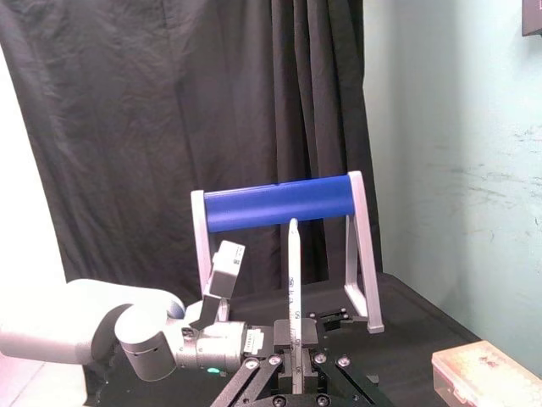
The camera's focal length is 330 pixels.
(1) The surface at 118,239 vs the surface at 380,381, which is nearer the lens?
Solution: The surface at 380,381
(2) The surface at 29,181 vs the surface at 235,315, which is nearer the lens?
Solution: The surface at 235,315
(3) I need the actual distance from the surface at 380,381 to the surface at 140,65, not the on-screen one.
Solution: ~4.1 ft
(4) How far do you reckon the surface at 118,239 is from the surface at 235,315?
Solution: ~2.9 ft
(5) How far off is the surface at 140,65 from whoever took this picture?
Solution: ~4.0 ft
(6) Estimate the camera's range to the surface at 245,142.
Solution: ~4.0 ft
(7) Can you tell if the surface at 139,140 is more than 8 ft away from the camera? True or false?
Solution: False
